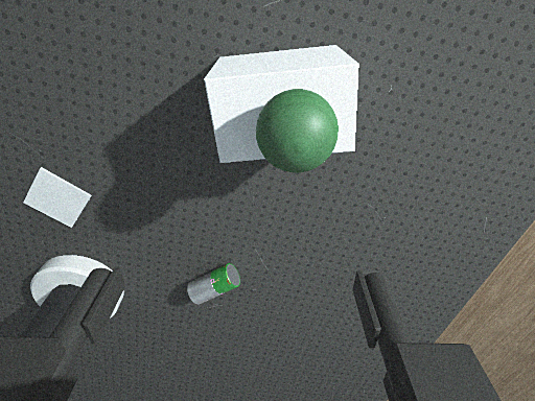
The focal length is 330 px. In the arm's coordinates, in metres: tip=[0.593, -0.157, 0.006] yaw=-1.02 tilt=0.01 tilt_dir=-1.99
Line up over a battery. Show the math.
Battery: at (213, 284)
Where the gripper would land: (251, 157)
Error right in the picture ≈ -0.042 m
Error up in the picture ≈ -0.164 m
Picture right, in the arm's axes = (cos(yaw), sin(yaw)) = (cos(-1.02), sin(-1.02)) = (0.523, -0.852)
Picture up, in the arm's axes = (-sin(yaw), cos(yaw)) = (0.852, 0.523)
Move = error right * picture right + error up * picture up = -0.042 * (0.523, -0.852) + (-0.164) * (0.852, 0.523) = (-0.162, -0.050) m
Goal = tip + move = (0.593, -0.157) + (-0.162, -0.050) = (0.431, -0.207) m
Distance to move = sqrt((-0.162)^2 + (-0.050)^2) = 0.170 m
Lined up to begin with (within 0.02 m)? 0.170 >= 0.02, so no
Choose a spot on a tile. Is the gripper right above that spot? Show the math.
Tile: at (56, 197)
Where the gripper would land: (251, 157)
Error right in the picture ≈ -0.183 m
Error up in the picture ≈ -0.076 m
Picture right, in the arm's axes = (cos(yaw), sin(yaw)) = (cos(-1.02), sin(-1.02)) = (0.523, -0.852)
Picture up, in the arm's axes = (-sin(yaw), cos(yaw)) = (0.852, 0.523)
Move = error right * picture right + error up * picture up = -0.183 * (0.523, -0.852) + (-0.076) * (0.852, 0.523) = (-0.160, 0.116) m
Goal = tip + move = (0.593, -0.157) + (-0.160, 0.116) = (0.433, -0.041) m
Distance to move = sqrt((-0.160)^2 + 0.116^2) = 0.198 m
Lined up (within 0.02 m)? 0.198 >= 0.02, so no
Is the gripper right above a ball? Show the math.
Ball: at (297, 131)
Where the gripper would land: (251, 157)
Error right in the picture ≈ 0.023 m
Error up in the picture ≈ 0.033 m
Picture right, in the arm's axes = (cos(yaw), sin(yaw)) = (cos(-1.02), sin(-1.02)) = (0.523, -0.852)
Picture up, in the arm's axes = (-sin(yaw), cos(yaw)) = (0.852, 0.523)
Move = error right * picture right + error up * picture up = 0.023 * (0.523, -0.852) + 0.033 * (0.852, 0.523) = (0.040, -0.002) m
Goal = tip + move = (0.593, -0.157) + (0.040, -0.002) = (0.633, -0.159) m
Distance to move = sqrt(0.040^2 + (-0.002)^2) = 0.040 m
Lined up (within 0.02 m)? 0.040 >= 0.02, so no
